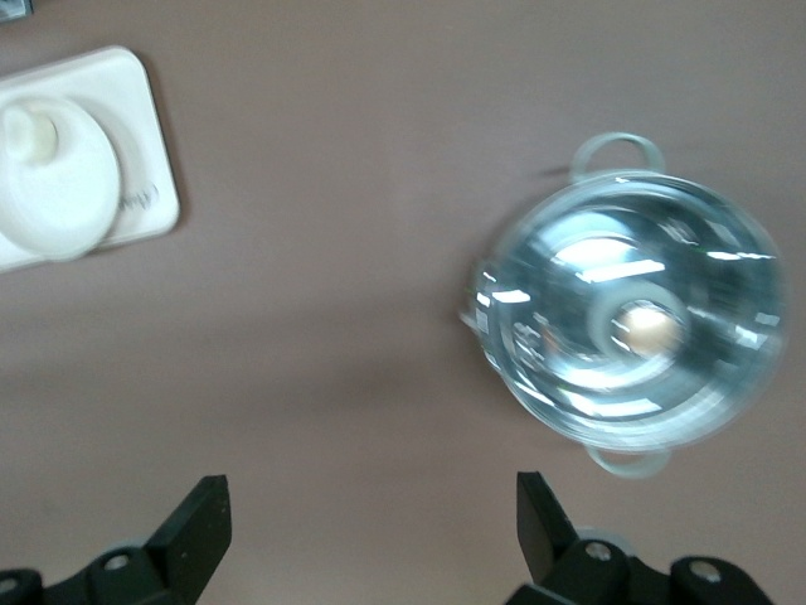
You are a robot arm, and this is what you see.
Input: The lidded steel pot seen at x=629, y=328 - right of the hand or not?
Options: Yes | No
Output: Yes
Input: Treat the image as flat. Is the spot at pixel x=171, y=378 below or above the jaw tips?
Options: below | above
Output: above
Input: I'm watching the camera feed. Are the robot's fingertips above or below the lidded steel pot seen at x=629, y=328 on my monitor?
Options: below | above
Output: below
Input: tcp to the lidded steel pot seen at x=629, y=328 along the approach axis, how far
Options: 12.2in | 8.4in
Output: 8.4in
